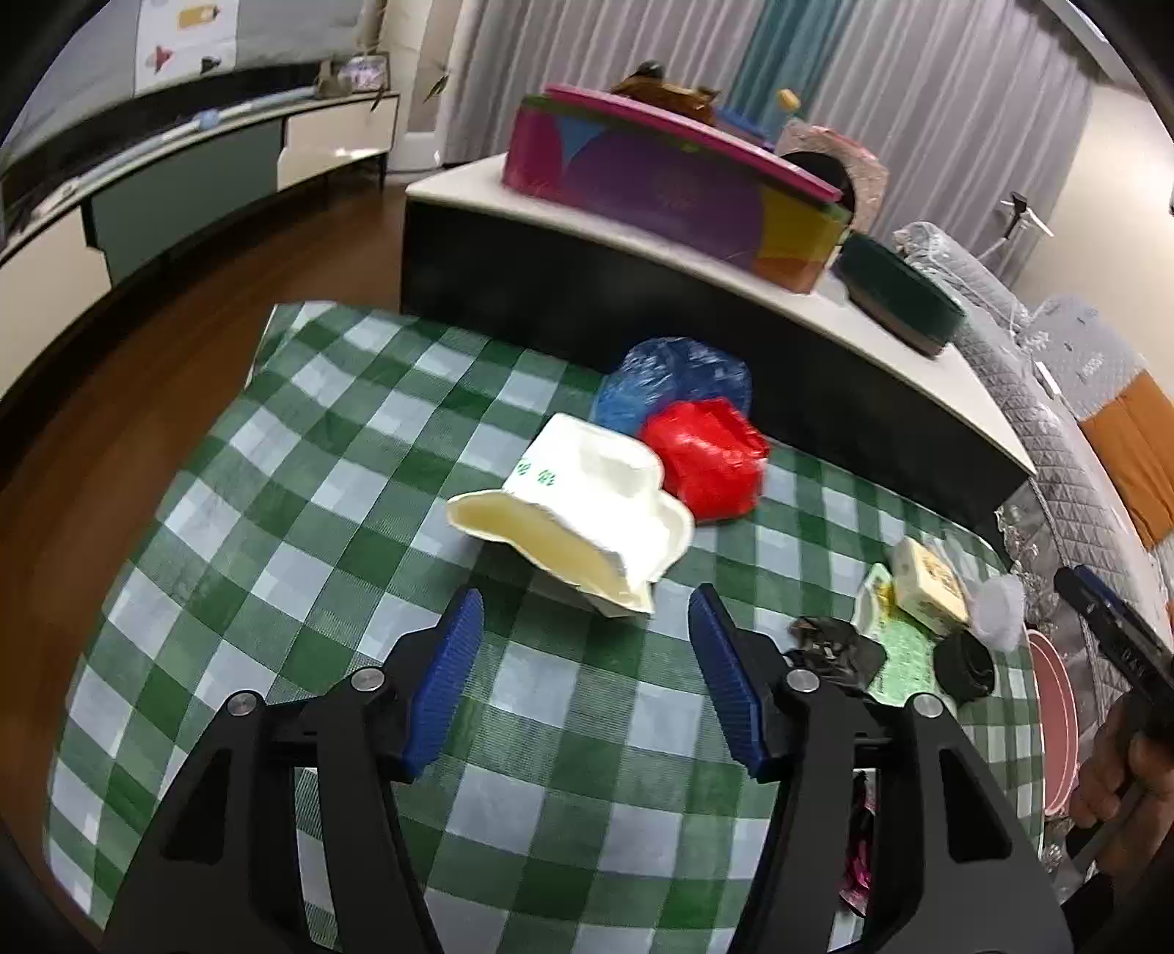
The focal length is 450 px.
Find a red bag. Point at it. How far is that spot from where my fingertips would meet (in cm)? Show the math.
Where the fingertips would meet: pixel (587, 596), depth ~ 13.1 cm
Red bag: pixel (711, 452), depth ~ 24.2 cm
Ahead = object depth - fingertip depth = 24.2 - 13.1 = 11.1 cm
Right of the fingertips ~ 6.8 cm
Down from the fingertips ~ -4.9 cm
Total distance = sqrt(ahead**2 + right**2 + down**2) = sqrt(11.1**2 + 6.8**2 + (-4.9)**2) = 13.9 cm
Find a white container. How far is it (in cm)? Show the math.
Pixel: (585, 508)
Edge pixels: (516, 465), (676, 559)
Apparent size = sqrt((676 - 516)**2 + (559 - 465)**2) = 186 px
Real size ~ 9.6 cm
Distance = focal length * real size / apparent size = 450 * 9.6 / 186 = 23.2 cm
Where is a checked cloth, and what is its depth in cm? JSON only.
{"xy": [585, 813], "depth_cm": 14.2}
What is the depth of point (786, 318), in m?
0.256
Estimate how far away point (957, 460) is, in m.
0.287
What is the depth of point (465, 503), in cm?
15.2
